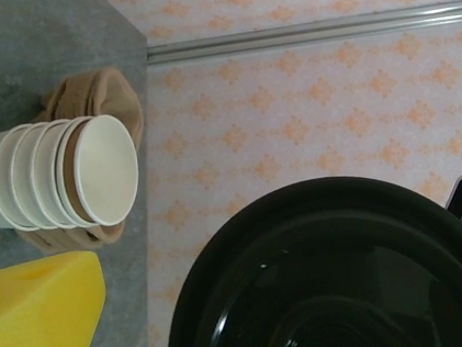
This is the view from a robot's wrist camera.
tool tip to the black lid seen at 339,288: 1.2 centimetres
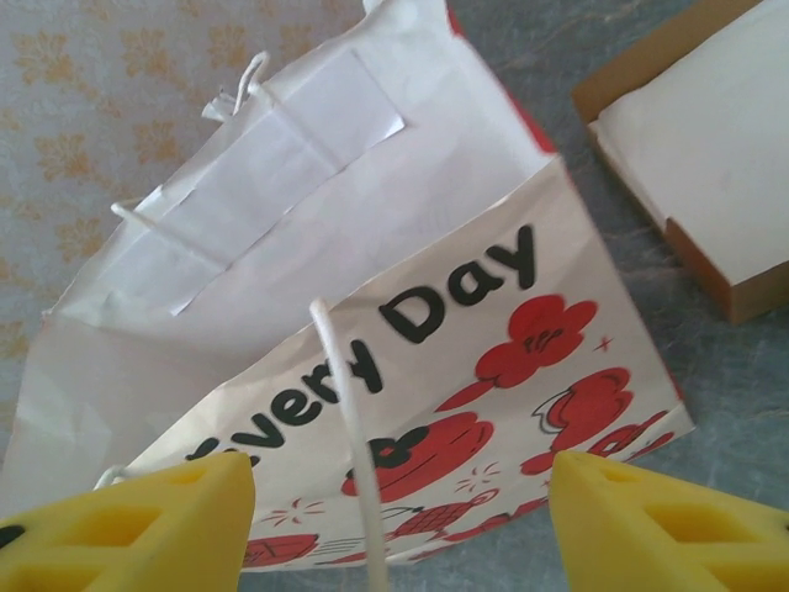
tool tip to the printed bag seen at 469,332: 4.7 centimetres
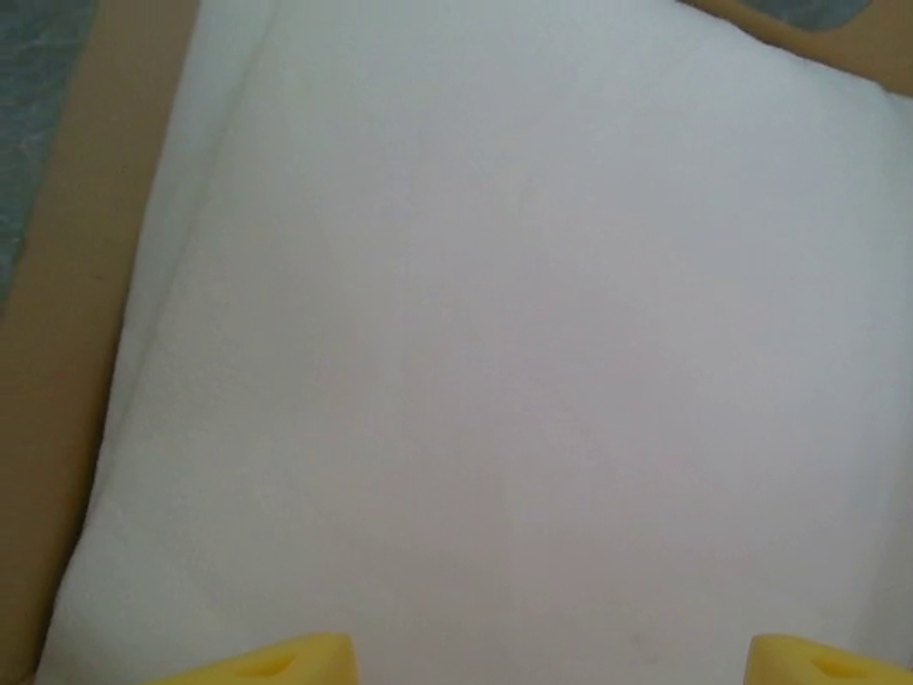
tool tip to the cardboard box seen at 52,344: 9.6 centimetres
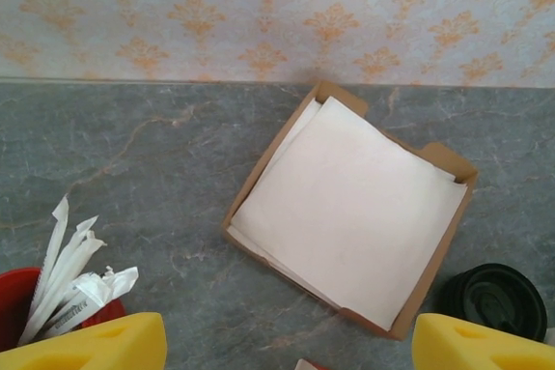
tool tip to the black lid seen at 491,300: 37.2 centimetres
